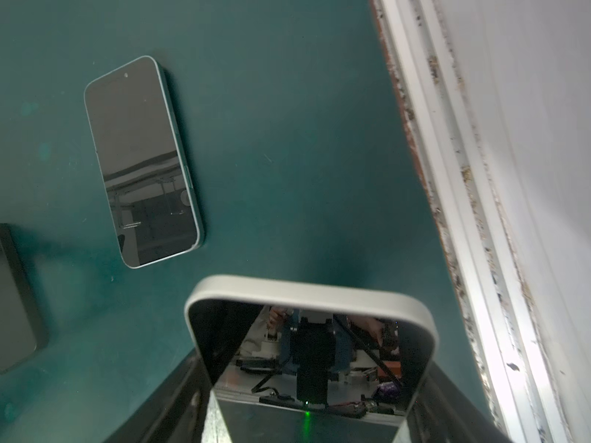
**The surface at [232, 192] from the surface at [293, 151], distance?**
around 55 mm

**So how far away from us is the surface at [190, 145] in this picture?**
around 199 mm

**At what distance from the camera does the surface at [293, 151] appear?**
around 180 mm

